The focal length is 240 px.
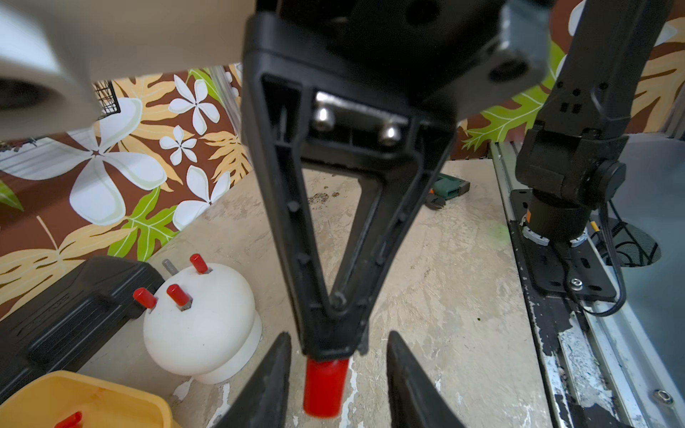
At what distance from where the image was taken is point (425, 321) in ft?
0.965

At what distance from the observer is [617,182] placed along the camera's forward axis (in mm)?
239

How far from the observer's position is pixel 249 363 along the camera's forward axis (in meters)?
0.300

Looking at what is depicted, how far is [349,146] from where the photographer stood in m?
0.071

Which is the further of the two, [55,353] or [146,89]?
[146,89]

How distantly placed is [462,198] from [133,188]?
0.717 m

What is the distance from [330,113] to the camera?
61mm

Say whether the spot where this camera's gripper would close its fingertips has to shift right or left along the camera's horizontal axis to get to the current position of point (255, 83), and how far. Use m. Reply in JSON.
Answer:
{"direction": "left", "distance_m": 0.019}

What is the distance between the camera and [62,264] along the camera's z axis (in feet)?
1.486

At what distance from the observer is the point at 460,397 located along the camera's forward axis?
230mm

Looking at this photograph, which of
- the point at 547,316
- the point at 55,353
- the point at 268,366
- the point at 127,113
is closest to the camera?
the point at 268,366

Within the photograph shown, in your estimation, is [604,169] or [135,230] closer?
[604,169]

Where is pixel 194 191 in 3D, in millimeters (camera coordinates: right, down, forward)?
(-416, -50, 687)

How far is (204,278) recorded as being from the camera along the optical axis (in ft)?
0.884

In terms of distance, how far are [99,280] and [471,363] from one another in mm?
562

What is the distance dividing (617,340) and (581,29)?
28.3 cm

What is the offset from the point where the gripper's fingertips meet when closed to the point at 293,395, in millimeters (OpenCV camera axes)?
(-51, 139, 166)

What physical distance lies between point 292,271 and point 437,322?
28.0cm

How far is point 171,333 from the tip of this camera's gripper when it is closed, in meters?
0.233

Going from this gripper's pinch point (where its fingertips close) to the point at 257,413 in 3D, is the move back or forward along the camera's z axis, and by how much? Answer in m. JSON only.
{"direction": "back", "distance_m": 0.036}

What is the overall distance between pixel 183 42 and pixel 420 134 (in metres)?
0.071

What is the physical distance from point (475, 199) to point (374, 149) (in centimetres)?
44.5

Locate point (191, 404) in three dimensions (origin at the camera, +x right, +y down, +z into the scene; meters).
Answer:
(-0.172, 0.211, 0.278)

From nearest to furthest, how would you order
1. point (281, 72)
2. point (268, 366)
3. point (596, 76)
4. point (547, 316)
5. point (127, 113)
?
point (281, 72) → point (268, 366) → point (596, 76) → point (547, 316) → point (127, 113)

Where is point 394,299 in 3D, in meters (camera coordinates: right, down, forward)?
(0.074, 0.114, 0.325)

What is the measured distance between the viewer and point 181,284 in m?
0.262

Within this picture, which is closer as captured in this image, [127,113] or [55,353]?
[55,353]
